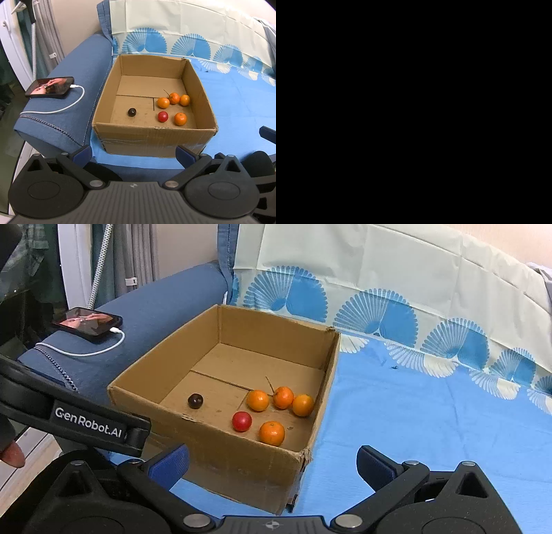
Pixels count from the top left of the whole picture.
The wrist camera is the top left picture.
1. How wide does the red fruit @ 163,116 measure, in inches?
roughly 1.3 inches
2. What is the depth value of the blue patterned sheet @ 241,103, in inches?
roughly 17.7 inches
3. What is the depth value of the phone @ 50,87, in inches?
roughly 11.4 inches
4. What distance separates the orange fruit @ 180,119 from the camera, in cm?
roughly 35.0 centimeters
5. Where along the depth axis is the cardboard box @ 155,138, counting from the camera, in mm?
roughly 272 millimeters
